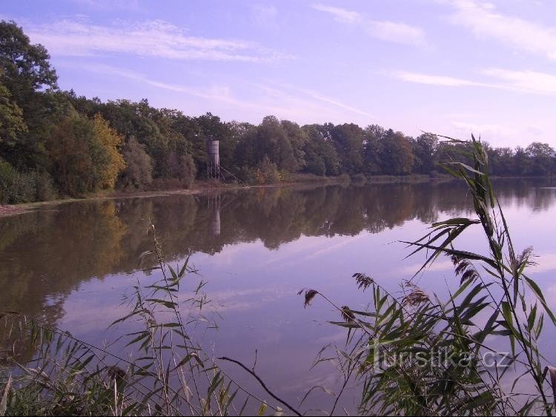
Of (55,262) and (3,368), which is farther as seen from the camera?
(55,262)

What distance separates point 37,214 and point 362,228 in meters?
14.3

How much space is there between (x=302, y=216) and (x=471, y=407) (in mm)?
19758

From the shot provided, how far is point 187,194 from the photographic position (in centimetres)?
3875

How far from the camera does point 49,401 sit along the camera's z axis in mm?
2828

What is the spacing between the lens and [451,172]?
2514 millimetres

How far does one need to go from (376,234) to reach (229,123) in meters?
46.9

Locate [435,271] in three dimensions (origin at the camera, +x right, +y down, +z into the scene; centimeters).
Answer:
(304, 122, 941)

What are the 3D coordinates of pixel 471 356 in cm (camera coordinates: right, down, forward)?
(103, 79, 260)

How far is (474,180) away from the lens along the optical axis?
244 cm

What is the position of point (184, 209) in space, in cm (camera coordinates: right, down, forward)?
(-482, 6, 2523)

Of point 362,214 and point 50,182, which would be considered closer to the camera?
point 362,214

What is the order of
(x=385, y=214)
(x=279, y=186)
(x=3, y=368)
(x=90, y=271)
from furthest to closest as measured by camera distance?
1. (x=279, y=186)
2. (x=385, y=214)
3. (x=90, y=271)
4. (x=3, y=368)

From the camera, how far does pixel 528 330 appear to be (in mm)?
2498

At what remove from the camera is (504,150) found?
7319 cm

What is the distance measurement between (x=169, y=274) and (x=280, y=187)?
4195 centimetres

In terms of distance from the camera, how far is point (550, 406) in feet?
7.74

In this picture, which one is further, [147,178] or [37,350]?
[147,178]

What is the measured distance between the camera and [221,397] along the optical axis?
2.77 m

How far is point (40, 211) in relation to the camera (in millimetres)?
22844

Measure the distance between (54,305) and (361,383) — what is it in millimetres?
5173

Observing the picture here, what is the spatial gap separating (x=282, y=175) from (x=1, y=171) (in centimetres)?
3467

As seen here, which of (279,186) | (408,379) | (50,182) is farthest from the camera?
(279,186)
